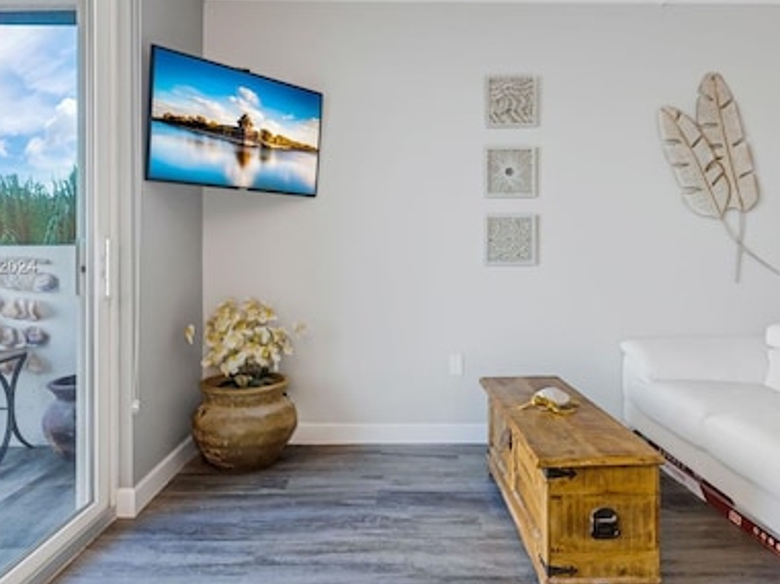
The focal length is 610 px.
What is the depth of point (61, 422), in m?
2.250
